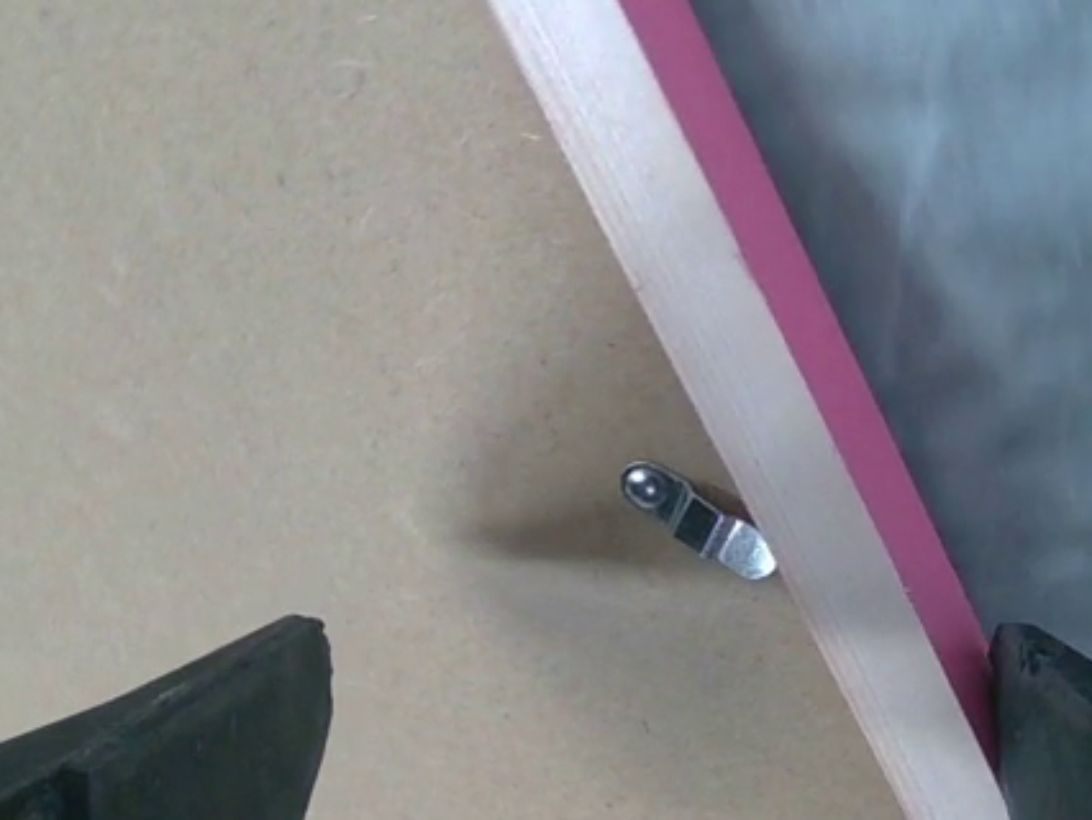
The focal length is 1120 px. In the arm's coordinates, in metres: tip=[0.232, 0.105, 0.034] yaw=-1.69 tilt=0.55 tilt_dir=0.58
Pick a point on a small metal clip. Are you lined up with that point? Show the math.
Small metal clip: at (708, 526)
Going straight down, the gripper lands at: (697, 583)
Gap right in the picture ≈ 0.002 m
Gap up in the picture ≈ 0.011 m
Picture right, in the arm's axes = (cos(yaw), sin(yaw)) = (cos(-1.69), sin(-1.69)) = (-0.119, -0.993)
Picture up, in the arm's axes = (-sin(yaw), cos(yaw)) = (0.993, -0.119)
Move = gap right * picture right + gap up * picture up = 0.002 * (-0.119, -0.993) + 0.011 * (0.993, -0.119) = (0.011, -0.003) m
New position = tip + move = (0.232, 0.105) + (0.011, -0.003) = (0.243, 0.102) m
Length of the move = sqrt(0.011^2 + (-0.003)^2) = 0.011 m
Lined up (within 0.02 m)? 0.011 < 0.02, so yes
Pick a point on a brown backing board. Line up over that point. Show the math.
Brown backing board: at (119, 352)
Going straight down, the gripper lands at: (697, 583)
Gap right in the picture ≈ -0.104 m
Gap up in the picture ≈ 0.024 m
Picture right, in the arm's axes = (cos(yaw), sin(yaw)) = (cos(-1.69), sin(-1.69)) = (-0.119, -0.993)
Picture up, in the arm's axes = (-sin(yaw), cos(yaw)) = (0.993, -0.119)
Move = gap right * picture right + gap up * picture up = -0.104 * (-0.119, -0.993) + 0.024 * (0.993, -0.119) = (0.036, 0.100) m
New position = tip + move = (0.232, 0.105) + (0.036, 0.100) = (0.268, 0.205) m
Length of the move = sqrt(0.036^2 + 0.100^2) = 0.106 m
Lined up before the move (within 0.02 m)? 0.106 >= 0.02, so no
